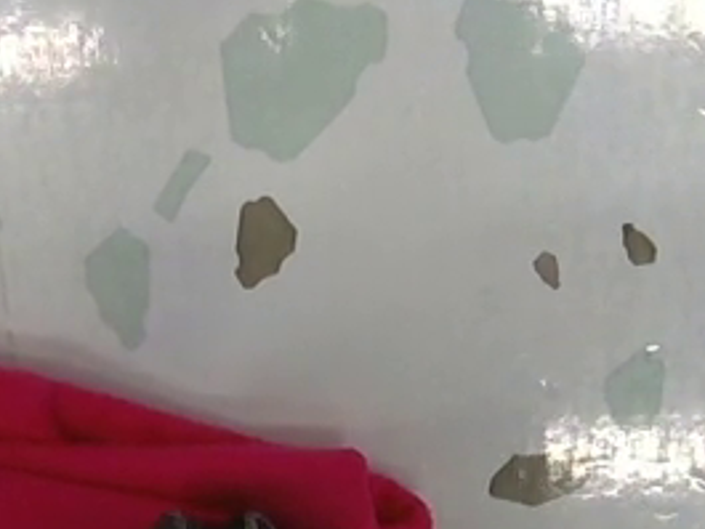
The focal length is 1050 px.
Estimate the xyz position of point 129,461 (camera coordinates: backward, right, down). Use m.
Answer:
(-0.147, -0.032, 0.028)

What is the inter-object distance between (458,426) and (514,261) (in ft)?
0.08

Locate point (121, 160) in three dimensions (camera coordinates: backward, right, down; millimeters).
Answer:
(-146, -32, -14)

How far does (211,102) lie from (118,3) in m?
0.02

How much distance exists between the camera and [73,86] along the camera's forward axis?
0.14 m

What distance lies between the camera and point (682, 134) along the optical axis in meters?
0.14

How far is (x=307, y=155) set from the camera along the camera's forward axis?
0.14m

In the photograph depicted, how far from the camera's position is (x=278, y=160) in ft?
0.48

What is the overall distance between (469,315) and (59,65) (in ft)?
0.22

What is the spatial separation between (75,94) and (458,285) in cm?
5.9

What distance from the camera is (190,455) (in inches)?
5.80

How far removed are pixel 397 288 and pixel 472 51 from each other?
0.106 feet

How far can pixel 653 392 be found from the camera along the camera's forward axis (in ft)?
0.49

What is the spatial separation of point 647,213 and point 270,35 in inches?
2.16

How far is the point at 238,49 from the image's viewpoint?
0.14 metres

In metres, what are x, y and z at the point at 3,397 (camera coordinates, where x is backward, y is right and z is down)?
(-0.147, -0.051, 0.019)

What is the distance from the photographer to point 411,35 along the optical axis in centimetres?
14.2

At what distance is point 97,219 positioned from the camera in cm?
14.8
